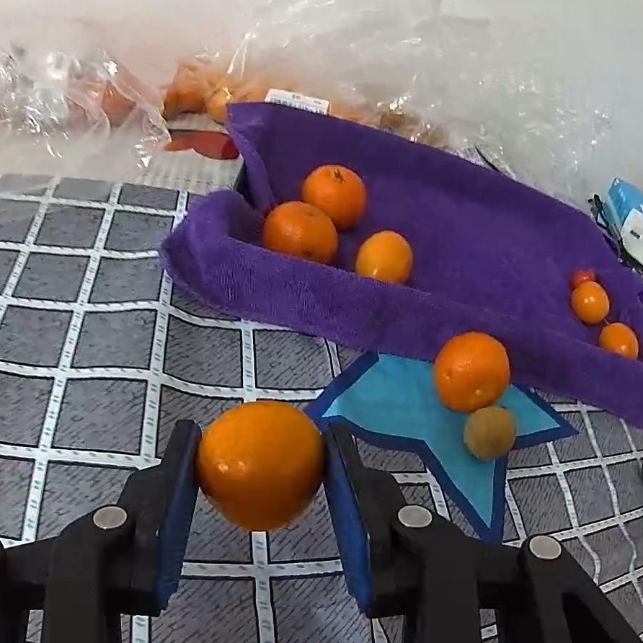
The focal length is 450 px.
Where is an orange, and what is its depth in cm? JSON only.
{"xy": [259, 466], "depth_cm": 9.7}
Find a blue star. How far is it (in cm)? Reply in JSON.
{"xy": [419, 419], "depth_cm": 19.9}
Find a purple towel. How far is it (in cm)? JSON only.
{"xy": [470, 231], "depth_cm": 32.0}
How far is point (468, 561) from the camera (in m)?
0.06
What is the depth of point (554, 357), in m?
0.21
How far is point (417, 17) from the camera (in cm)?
33.8
